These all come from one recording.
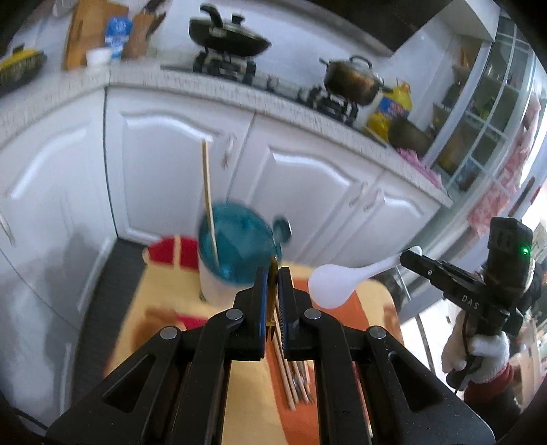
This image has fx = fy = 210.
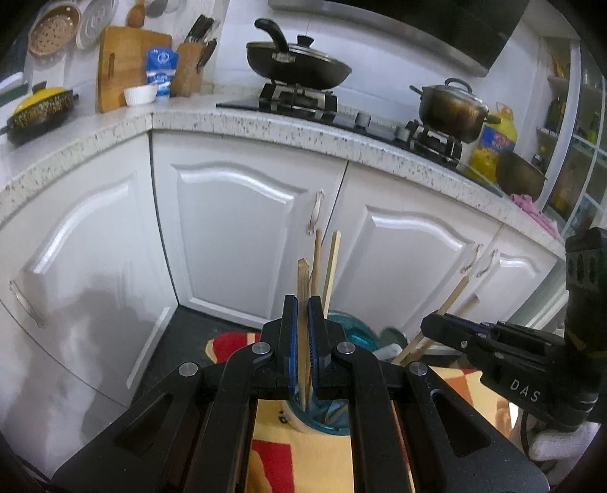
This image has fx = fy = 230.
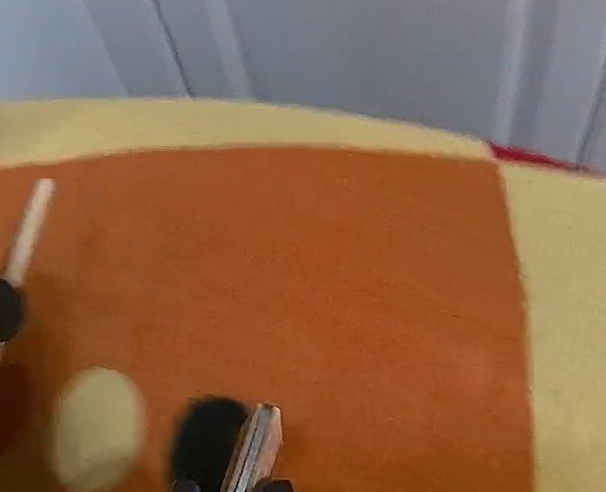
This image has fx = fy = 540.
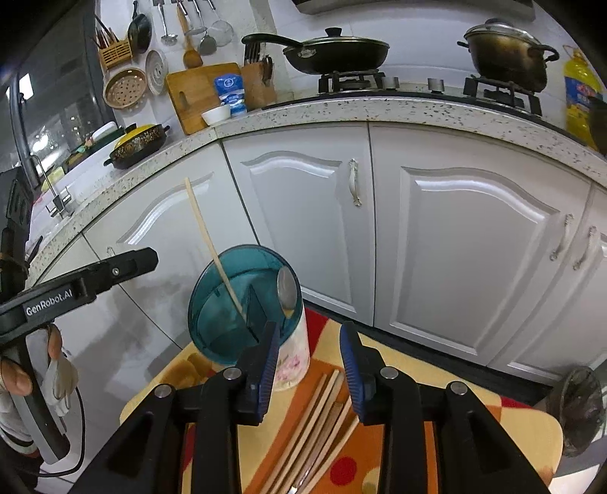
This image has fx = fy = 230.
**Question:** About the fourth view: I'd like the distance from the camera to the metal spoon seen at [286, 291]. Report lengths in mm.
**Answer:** 193 mm

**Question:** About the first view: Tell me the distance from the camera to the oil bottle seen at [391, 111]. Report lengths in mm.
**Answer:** 818 mm

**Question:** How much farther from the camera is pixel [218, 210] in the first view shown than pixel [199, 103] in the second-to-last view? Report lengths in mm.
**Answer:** 54 mm

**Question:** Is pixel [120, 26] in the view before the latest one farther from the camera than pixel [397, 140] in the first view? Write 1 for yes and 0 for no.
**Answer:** 0

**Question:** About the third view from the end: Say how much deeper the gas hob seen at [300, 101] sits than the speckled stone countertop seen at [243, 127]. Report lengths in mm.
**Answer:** 200 mm

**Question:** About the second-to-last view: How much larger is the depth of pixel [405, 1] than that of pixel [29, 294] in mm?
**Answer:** 269 mm

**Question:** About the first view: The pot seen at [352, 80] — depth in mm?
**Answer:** 592 mm

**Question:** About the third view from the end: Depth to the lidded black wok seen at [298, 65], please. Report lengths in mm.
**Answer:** 444 mm

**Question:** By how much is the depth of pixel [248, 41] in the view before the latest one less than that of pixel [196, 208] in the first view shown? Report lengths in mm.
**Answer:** 158 mm

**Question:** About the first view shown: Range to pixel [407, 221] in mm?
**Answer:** 793 mm

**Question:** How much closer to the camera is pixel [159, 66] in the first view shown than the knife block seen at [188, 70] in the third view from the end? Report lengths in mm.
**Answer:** 147 mm

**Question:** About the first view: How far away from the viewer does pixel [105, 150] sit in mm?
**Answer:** 499 mm

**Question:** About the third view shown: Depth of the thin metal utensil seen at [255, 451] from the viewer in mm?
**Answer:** 124 mm

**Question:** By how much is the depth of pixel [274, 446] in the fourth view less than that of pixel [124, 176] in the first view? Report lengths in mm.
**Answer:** 367 mm

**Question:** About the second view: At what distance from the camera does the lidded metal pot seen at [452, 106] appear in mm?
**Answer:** 471 mm

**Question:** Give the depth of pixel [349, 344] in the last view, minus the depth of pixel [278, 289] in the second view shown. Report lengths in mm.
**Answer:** -574 mm

